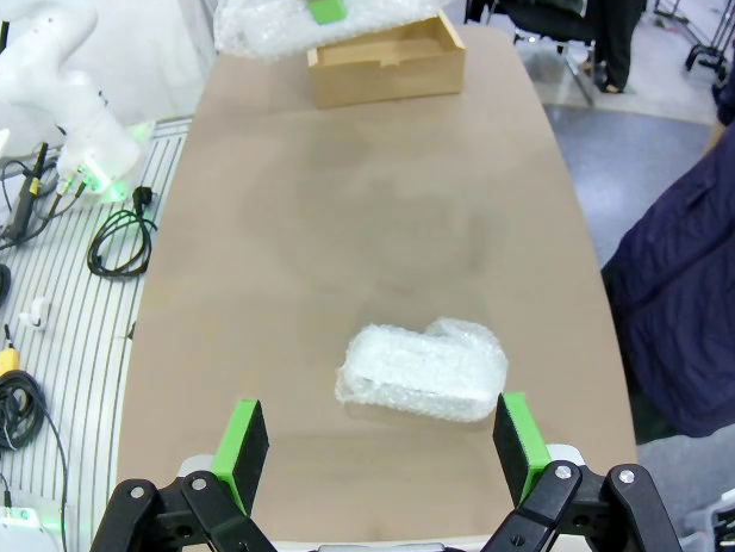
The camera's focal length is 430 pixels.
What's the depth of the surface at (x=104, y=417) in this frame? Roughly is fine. 0.58 metres
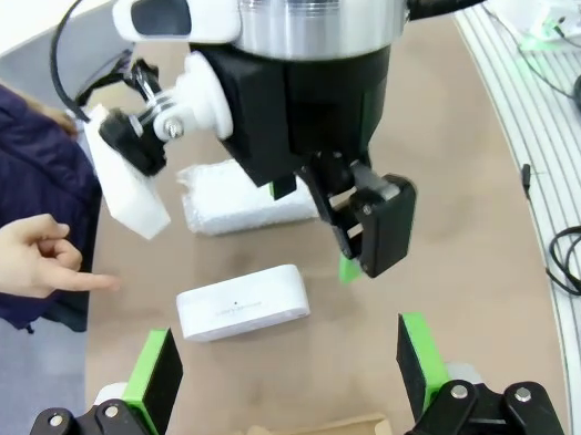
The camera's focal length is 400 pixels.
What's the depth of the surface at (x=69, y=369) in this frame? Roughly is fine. 1.40 metres
